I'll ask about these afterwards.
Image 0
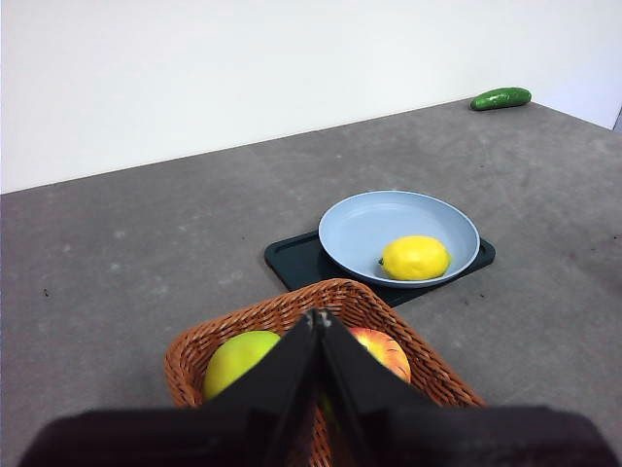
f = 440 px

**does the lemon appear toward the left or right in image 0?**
right

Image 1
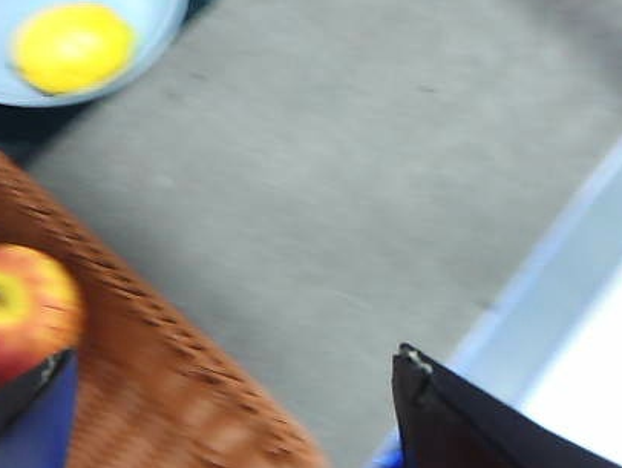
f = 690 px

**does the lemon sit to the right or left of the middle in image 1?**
left

